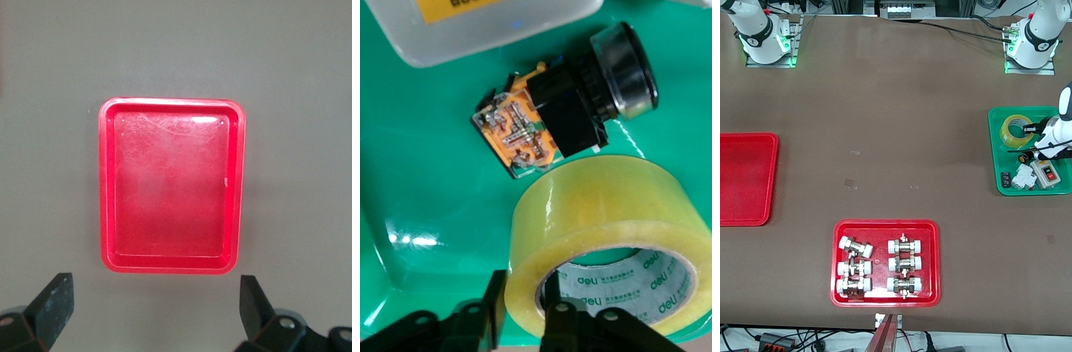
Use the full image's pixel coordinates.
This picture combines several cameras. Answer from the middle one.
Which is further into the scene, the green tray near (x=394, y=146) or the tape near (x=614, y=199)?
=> The green tray is farther.
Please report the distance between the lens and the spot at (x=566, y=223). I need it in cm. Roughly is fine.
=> Approximately 12 cm.
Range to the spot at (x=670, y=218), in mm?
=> 114 mm.
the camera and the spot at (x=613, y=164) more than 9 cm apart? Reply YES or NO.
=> YES
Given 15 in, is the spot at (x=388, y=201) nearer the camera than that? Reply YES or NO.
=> YES
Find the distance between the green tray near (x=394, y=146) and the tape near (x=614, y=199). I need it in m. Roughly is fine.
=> Roughly 0.11 m.
